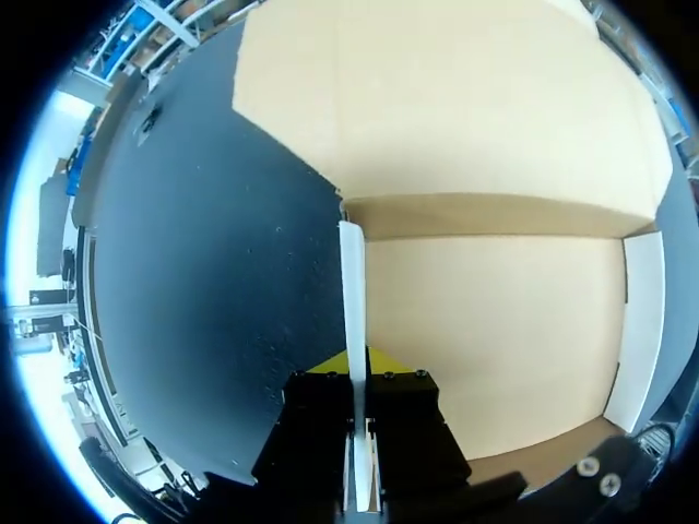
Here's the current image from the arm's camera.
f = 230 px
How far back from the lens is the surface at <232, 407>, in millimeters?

126

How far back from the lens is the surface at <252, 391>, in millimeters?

122

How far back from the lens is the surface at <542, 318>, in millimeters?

109

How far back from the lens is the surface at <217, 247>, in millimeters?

130

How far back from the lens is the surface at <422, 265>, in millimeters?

109

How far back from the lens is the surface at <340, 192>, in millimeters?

112

